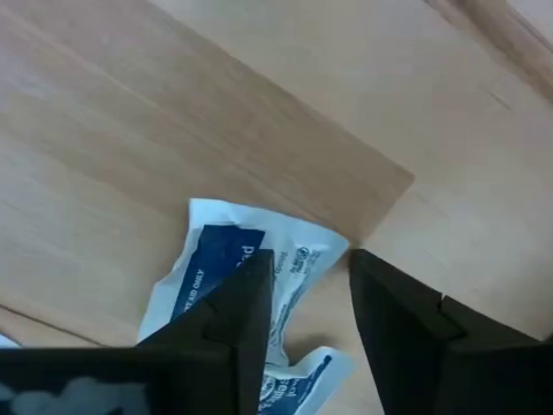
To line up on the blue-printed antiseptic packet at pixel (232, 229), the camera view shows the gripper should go up.
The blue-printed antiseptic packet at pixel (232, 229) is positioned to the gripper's left.
